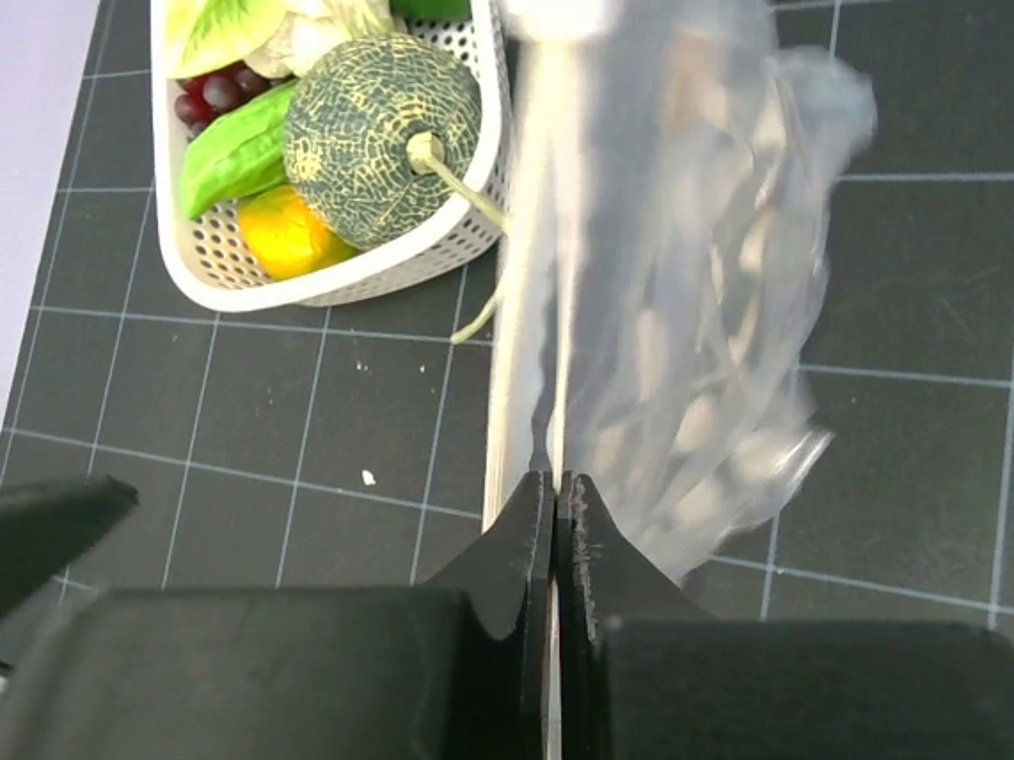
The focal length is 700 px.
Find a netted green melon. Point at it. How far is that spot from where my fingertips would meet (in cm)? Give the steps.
Where the fingertips would meet: at (556, 493), depth ≈ 14.9 cm
Netted green melon: at (386, 89), depth ≈ 34.5 cm
Ahead = object depth - fingertip depth = 34.5 - 14.9 = 19.6 cm
Right of the fingertips ≈ -8.9 cm
Down from the fingertips ≈ -17.7 cm
Total distance = √(ahead² + right² + down²) = √(19.6² + (-8.9)² + (-17.7)²) = 27.9 cm
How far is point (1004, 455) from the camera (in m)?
0.34
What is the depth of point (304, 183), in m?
0.37
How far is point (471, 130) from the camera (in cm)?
36.8
